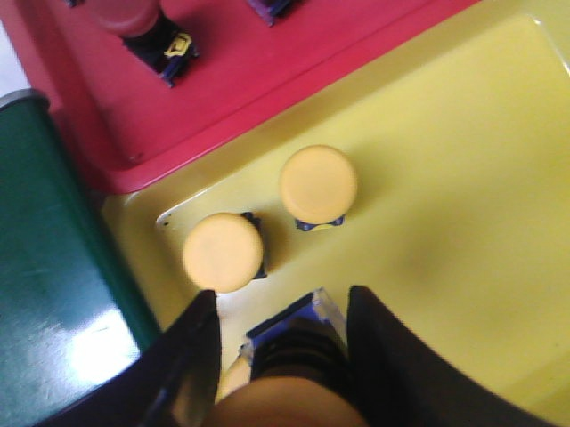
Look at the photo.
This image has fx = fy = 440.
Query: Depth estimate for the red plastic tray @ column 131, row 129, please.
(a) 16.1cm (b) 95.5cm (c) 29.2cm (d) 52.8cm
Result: c
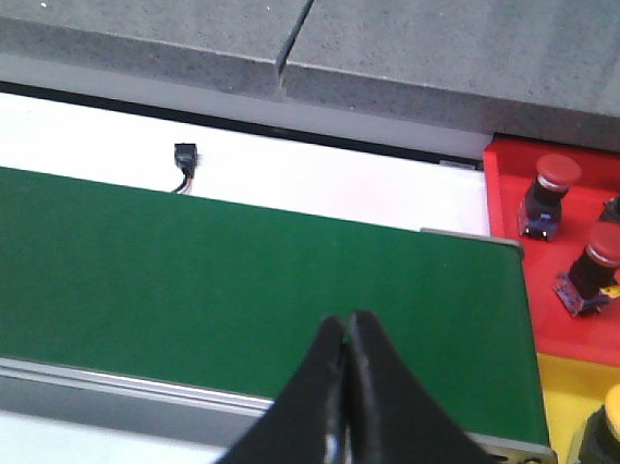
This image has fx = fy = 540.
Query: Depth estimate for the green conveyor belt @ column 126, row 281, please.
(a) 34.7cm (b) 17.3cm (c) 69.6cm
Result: a
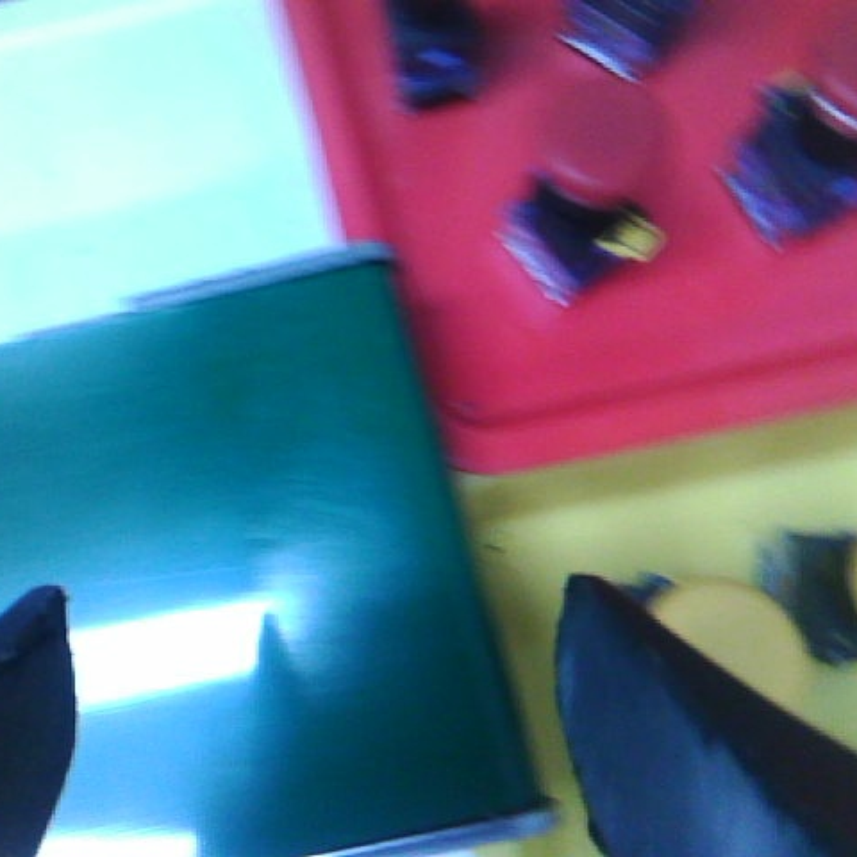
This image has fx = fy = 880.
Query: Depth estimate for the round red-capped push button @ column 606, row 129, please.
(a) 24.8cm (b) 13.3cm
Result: a
